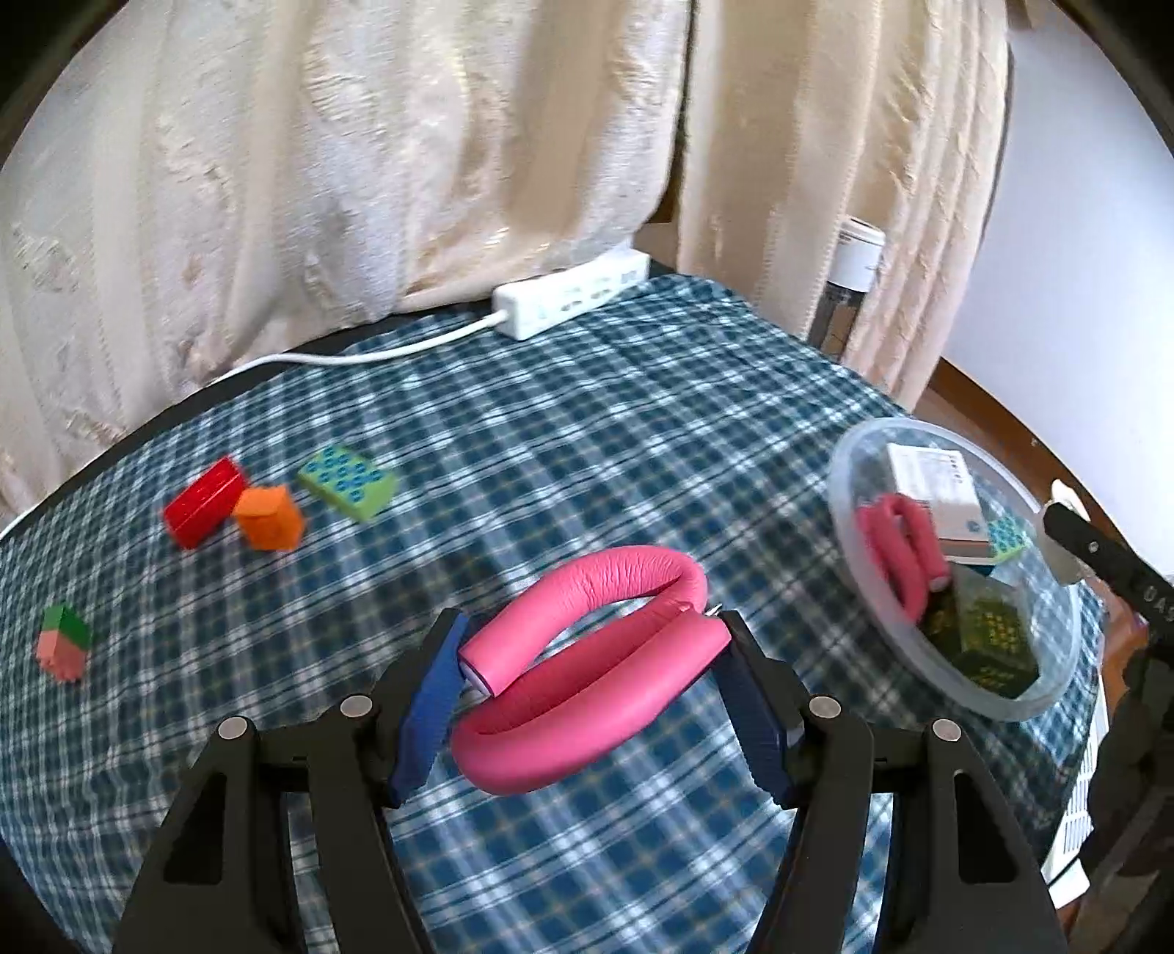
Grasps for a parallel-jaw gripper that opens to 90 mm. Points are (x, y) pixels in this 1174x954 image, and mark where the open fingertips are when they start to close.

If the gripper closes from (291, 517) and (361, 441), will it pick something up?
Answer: No

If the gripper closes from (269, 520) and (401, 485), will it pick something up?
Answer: No

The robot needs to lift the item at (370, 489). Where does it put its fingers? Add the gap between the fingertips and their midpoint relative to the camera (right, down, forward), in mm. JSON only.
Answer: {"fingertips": [[340, 534], [373, 451]], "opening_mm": 65, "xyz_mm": [-134, -4, 237]}

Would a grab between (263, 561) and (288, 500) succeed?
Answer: Yes

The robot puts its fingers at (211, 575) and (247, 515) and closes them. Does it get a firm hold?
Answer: No

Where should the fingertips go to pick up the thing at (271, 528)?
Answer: [[236, 529], [320, 530]]

